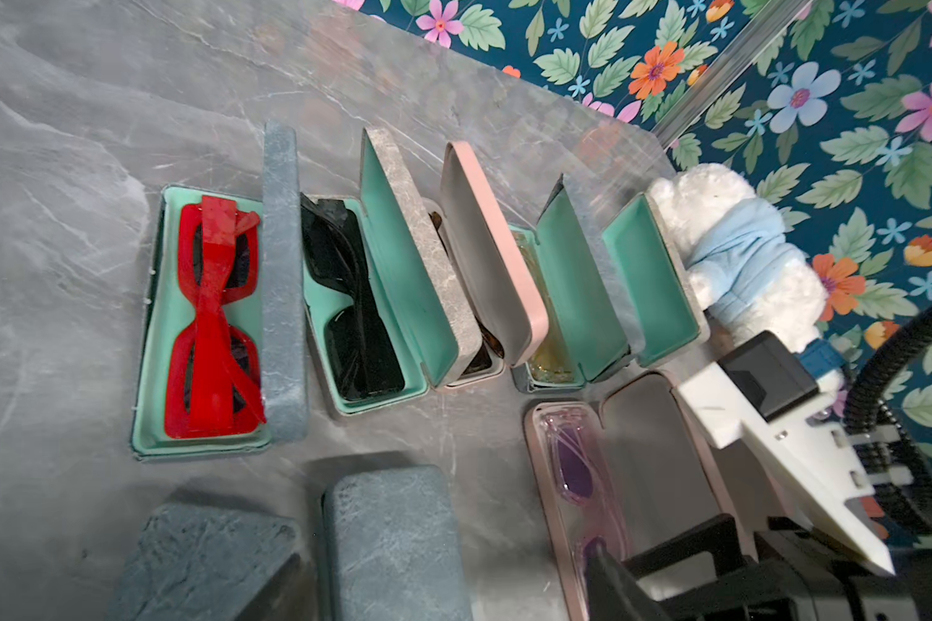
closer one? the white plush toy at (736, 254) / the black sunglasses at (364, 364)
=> the black sunglasses
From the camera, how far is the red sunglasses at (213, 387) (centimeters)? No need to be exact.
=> 22 cm
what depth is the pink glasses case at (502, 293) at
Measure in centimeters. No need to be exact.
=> 29 cm
